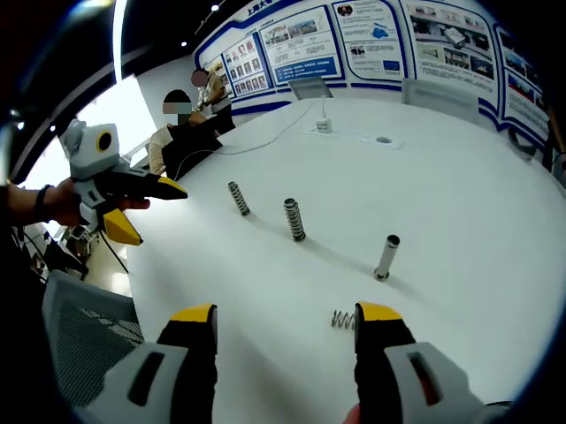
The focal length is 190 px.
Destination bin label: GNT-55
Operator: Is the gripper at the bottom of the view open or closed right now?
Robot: It is open, with its two fingers apart.
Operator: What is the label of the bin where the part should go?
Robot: The destination bin label is GNT-55.
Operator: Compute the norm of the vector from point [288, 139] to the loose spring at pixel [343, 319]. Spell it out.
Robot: Forty-eight centimetres
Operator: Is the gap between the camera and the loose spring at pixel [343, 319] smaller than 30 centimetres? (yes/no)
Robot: Yes
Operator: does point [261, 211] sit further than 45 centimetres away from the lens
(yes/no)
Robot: No
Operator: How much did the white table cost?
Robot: Can't tell from the photo.
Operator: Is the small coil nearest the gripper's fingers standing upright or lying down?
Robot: It is lying on its side on the table.
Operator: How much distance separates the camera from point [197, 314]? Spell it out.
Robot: Eight centimetres
